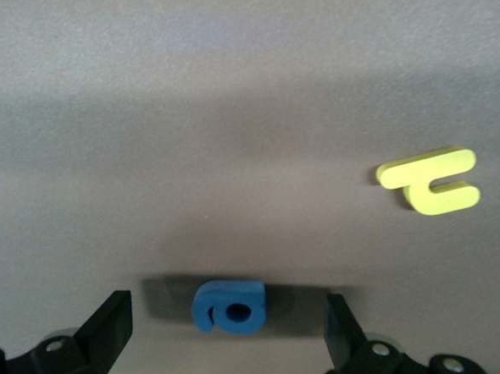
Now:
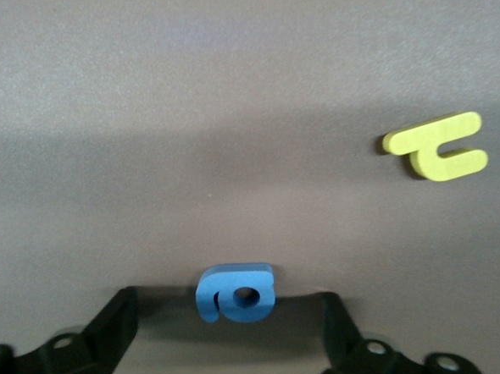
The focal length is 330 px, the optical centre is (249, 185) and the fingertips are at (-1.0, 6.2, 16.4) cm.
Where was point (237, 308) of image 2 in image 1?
[231, 322]
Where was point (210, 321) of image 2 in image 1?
[206, 330]
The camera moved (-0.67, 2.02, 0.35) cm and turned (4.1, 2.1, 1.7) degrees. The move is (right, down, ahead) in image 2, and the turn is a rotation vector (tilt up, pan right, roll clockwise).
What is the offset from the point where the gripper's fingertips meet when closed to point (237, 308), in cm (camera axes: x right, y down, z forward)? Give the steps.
Same point in image 1: (231, 322)
Lens distortion: small
Without the rotation = (231, 322) rotated by (-4.1, -2.1, -1.7) degrees = (223, 352)
Disparity in y = 352 − 308 = 44 px
Pixels from centre = 352 − 185 = 167 px
Depth = (focal length × move down − pixels from centre × move ahead) / disparity = (330 × 2.02 − 167 × 0.35) / 44 = (666.6 − 58.45) / 44 = 608.15 / 44 = 13.8 cm
Right of the camera = (x − centre x) × depth / focal length = (237 − 249) × 13.8 / 330 = -0.5 cm
Down from the camera = (y − centre y) × depth / focal length = (308 − 185) × 13.8 / 330 = 5.1 cm
Offset = (right, down, depth) − fingertips = (-0.5, 5.1, 13.8) − (-1.0, 6.2, 16.4) = (0.5, -1.1, -2.6) cm
Between the fingers? maybe
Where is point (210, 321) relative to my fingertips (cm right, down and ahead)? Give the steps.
Same point in image 1: (206, 330)
Lens distortion: small
Without the rotation = (206, 330) rotated by (-4.1, -2.1, -1.7) degrees = (197, 361)
Disparity in y = 361 − 321 = 40 px
Pixels from centre = 361 − 185 = 176 px
Depth = (focal length × move down − pixels from centre × move ahead) / disparity = (330 × 2.02 − 176 × 0.35) / 40 = (666.6 − 61.6) / 40 = 605 / 40 = 15.1 cm
Right of the camera = (x − centre x) × depth / focal length = (210 − 249) × 15.1 / 330 = -1.8 cm
Down from the camera = (y − centre y) × depth / focal length = (321 − 185) × 15.1 / 330 = 6.2 cm
Offset = (right, down, depth) − fingertips = (-1.8, 6.2, 15.1) − (-1.0, 6.2, 16.4) = (-0.8, 0.0, -1.3) cm
Between the fingers? yes
